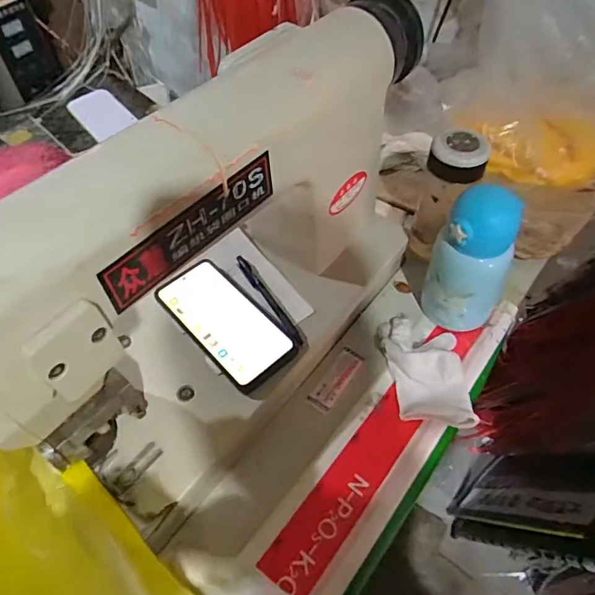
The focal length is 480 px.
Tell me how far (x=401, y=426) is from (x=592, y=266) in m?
0.701

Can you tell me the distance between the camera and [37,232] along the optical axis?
28.2 centimetres

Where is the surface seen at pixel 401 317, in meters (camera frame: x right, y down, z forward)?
(0.128, 0.024, 0.595)

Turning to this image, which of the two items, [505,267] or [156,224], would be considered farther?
[505,267]

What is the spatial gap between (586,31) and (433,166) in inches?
15.80

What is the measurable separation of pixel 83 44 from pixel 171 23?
348mm

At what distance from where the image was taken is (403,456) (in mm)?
493

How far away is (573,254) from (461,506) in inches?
25.11

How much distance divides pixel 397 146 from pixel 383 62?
0.262 meters

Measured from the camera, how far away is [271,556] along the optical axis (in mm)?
436

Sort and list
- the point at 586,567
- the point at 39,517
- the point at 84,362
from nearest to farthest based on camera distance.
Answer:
the point at 84,362, the point at 39,517, the point at 586,567

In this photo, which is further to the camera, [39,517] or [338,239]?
[338,239]

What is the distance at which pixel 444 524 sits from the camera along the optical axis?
112.7cm

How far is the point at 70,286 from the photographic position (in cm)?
29.6

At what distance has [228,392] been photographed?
48.6 cm

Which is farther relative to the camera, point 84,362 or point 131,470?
point 131,470

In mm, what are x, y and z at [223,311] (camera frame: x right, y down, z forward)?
(-81, 16, 531)

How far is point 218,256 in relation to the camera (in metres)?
0.578

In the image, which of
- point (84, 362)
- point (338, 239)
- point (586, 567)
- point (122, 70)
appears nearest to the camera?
point (84, 362)

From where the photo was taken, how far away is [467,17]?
2.821ft

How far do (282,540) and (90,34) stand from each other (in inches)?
62.74

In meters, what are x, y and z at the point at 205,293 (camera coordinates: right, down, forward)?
(-0.104, -0.005, 0.544)

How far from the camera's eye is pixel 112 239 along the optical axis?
1.007 ft
